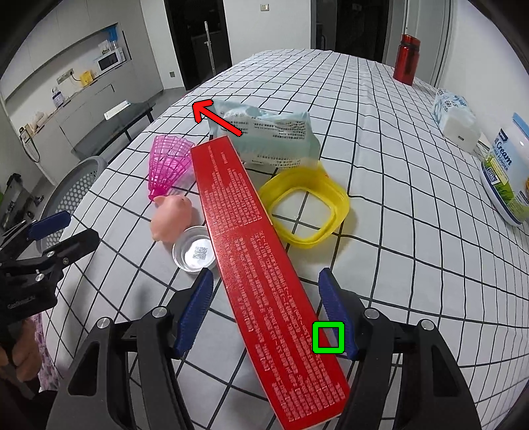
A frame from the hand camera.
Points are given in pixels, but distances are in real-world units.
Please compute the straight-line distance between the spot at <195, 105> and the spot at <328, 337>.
39.9 cm.
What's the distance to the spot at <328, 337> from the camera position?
12.2 cm.
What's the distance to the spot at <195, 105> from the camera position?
31.8 cm.
